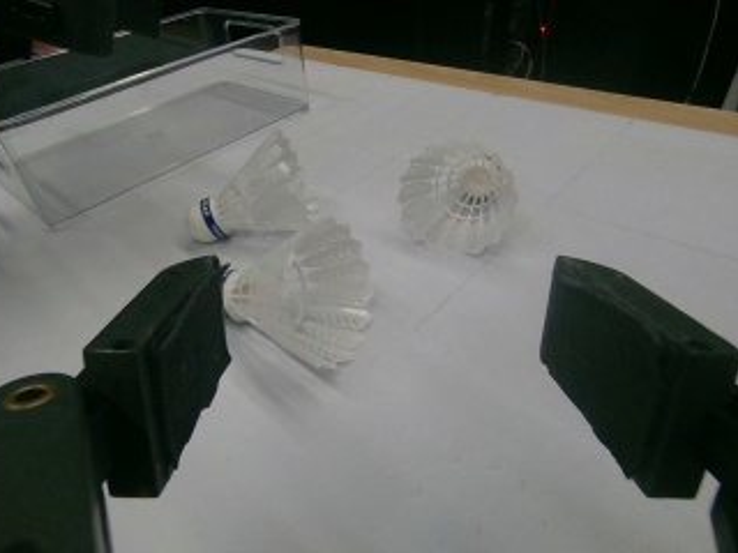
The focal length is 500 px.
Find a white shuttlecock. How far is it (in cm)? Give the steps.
Location: (300, 293)
Edges: (263, 332), (368, 269)
Size in pixels = sqrt((368 - 263)^2 + (332 - 269)^2) = 122 px
Physical size ≈ 6.2 cm
Distance from the camera = focal length * physical size / size in pixels = 500 * 6.2 / 122 = 25.4 cm
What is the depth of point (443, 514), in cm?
17.1
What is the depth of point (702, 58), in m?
1.42
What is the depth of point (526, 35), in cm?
183.0
